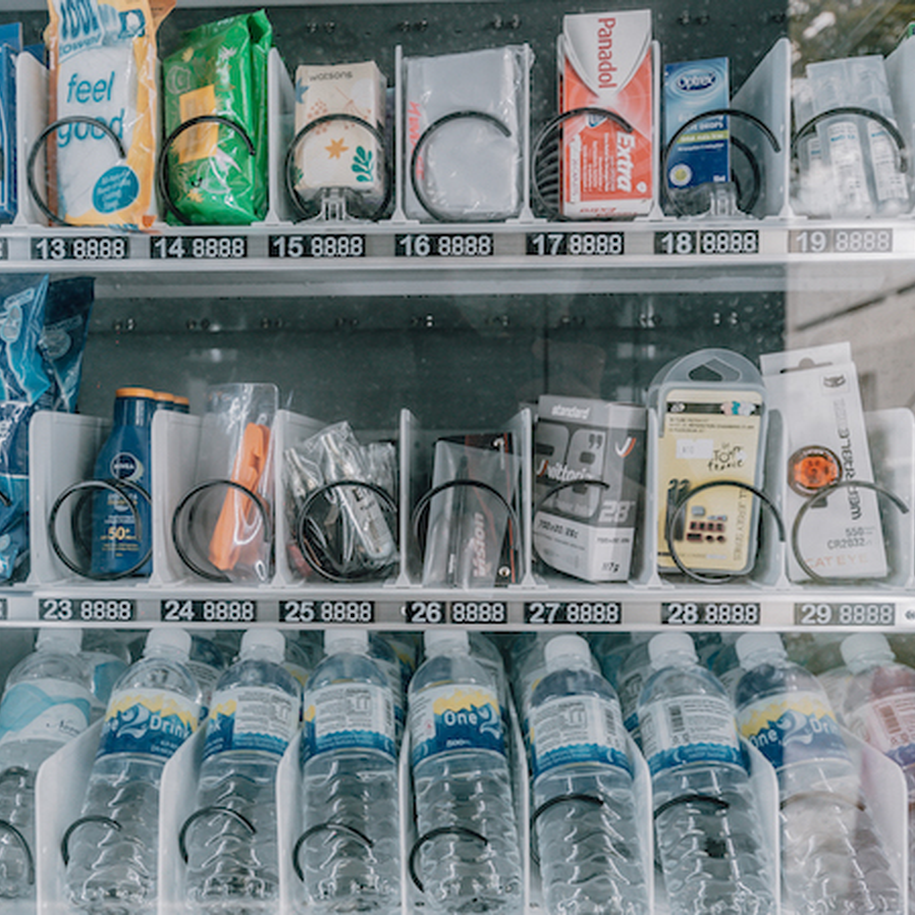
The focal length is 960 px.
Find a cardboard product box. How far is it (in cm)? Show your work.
Location: (826, 461)
Edge pixels: (805, 349), (848, 577)
Apparent size = √((848 - 805)² + (577 - 349)²) = 232 px
Physical size ≈ 14.5 cm
Distance from the camera = focal length × physical size / apparent size = 960 × 14.5 / 232 = 60.0 cm
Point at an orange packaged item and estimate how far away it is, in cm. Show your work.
Location: (614, 88)
Edge pixels: (606, 217), (608, 13)
Apparent size = √((608 - 606)² + (217 - 13)²) = 204 px
Physical size ≈ 12.2 cm
Distance from the camera = focal length × physical size / apparent size = 960 × 12.2 / 204 = 57.4 cm
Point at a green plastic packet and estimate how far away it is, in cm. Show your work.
Location: (210, 145)
Edge pixels: (212, 223), (225, 19)
Apparent size = √((225 - 212)² + (223 - 19)²) = 204 px
Physical size ≈ 12.4 cm
Distance from the camera = focal length × physical size / apparent size = 960 × 12.4 / 204 = 58.4 cm
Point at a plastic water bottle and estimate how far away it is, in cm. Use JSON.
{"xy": [19, 759], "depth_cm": 64.5}
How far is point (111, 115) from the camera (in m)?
0.570
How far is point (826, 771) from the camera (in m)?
0.598
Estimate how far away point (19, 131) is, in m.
0.579
